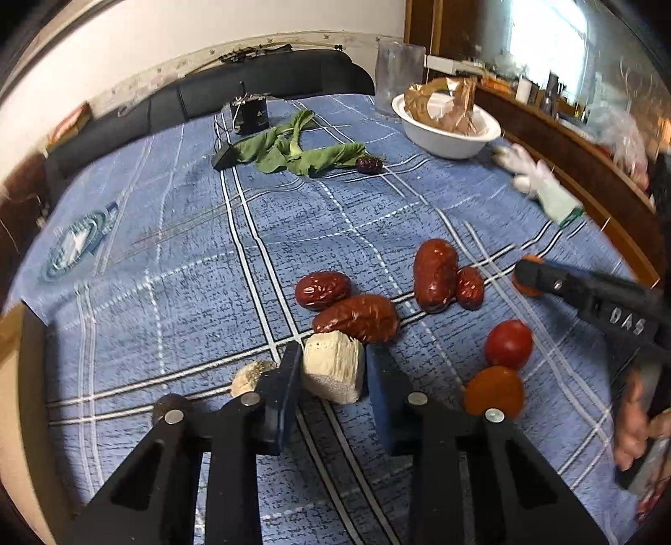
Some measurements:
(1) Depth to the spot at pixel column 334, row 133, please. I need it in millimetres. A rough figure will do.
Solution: 321 mm
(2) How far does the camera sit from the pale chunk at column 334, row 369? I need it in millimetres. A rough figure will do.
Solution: 102 mm
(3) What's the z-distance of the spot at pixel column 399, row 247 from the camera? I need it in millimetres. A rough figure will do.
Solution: 179 mm
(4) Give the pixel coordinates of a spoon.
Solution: I don't see any spoon in this image.
